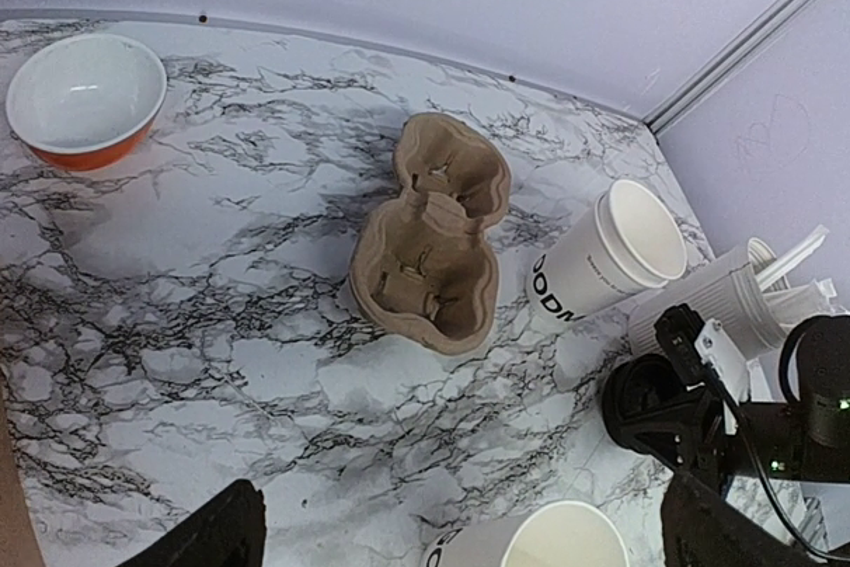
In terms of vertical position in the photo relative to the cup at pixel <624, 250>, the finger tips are further down.
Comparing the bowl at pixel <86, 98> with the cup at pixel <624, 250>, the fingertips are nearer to the cup.
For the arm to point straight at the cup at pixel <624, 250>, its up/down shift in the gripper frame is 3.8 cm down.
